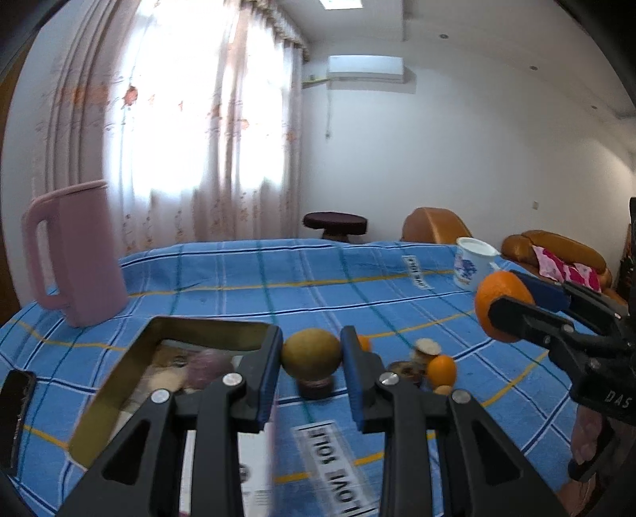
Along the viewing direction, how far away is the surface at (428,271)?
0.49 meters
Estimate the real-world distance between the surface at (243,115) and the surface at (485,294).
1.81 meters
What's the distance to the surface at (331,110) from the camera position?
2.22 meters
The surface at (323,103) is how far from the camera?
2.20 meters
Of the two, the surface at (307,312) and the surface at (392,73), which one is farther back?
the surface at (392,73)
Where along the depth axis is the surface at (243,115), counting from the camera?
1.41 meters
